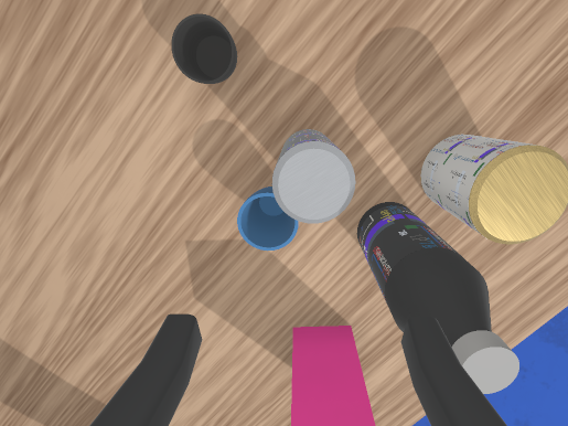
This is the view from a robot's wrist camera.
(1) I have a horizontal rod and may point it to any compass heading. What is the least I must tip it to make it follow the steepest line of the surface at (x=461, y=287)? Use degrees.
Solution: 64
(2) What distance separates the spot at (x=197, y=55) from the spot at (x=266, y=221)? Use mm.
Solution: 162
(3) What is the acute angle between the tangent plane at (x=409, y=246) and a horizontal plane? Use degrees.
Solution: 90
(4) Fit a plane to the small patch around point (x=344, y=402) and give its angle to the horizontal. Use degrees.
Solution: 90
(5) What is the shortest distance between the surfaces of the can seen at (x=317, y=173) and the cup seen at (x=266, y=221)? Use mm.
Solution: 6
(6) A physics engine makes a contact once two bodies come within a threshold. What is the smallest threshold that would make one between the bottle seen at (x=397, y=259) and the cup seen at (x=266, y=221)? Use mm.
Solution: 68
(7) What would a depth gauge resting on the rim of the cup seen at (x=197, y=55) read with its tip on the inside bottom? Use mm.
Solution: 42
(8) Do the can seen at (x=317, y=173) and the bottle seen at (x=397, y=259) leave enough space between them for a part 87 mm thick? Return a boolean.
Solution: false
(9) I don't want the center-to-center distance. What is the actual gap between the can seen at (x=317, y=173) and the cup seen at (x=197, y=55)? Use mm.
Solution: 71
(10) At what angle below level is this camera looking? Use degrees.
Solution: 73
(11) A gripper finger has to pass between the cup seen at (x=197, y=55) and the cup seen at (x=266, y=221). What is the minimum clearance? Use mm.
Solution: 94
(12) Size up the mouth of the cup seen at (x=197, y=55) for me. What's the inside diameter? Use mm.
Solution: 45
